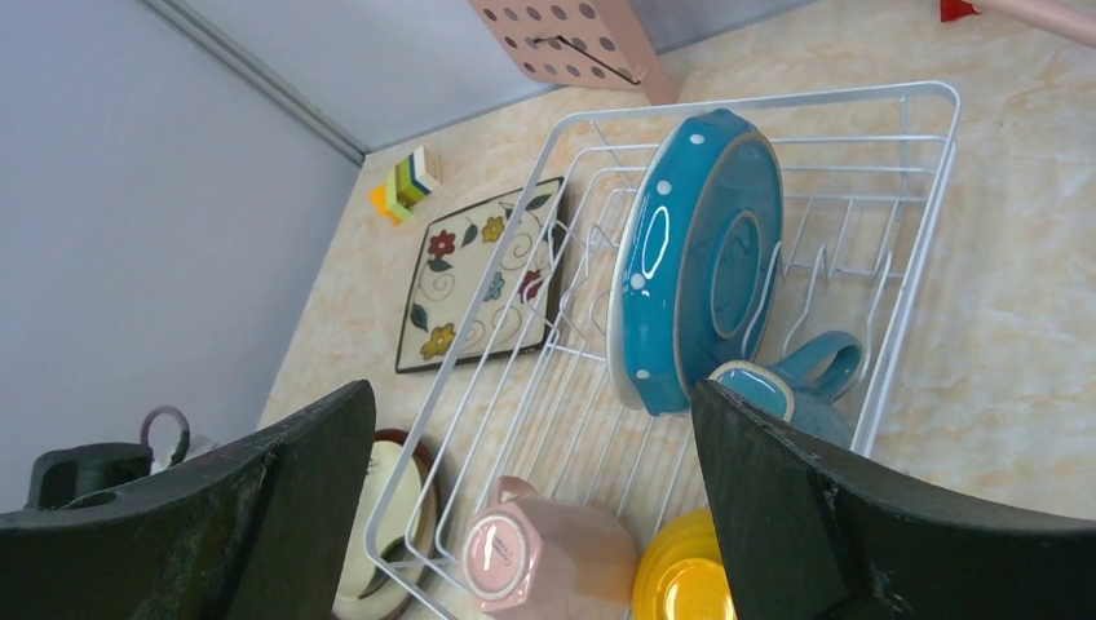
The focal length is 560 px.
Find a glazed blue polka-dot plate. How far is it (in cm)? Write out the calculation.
Position in the image: (690, 291)
Edges: (667, 413), (727, 111)
Span in the image = √((727 - 667)² + (413 - 111)²) = 308 px
Real span ≈ 17.6 cm
Distance = focal length · real span / span in the image = 560 · 17.6 / 308 = 32.0 cm
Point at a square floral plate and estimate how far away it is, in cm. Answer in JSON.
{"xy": [462, 238], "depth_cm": 68.9}
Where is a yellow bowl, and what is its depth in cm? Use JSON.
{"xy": [683, 593], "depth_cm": 31.7}
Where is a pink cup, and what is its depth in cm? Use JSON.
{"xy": [549, 556], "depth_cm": 31.8}
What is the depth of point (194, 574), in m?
0.070
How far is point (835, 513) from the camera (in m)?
0.077
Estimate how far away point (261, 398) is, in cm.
86.4
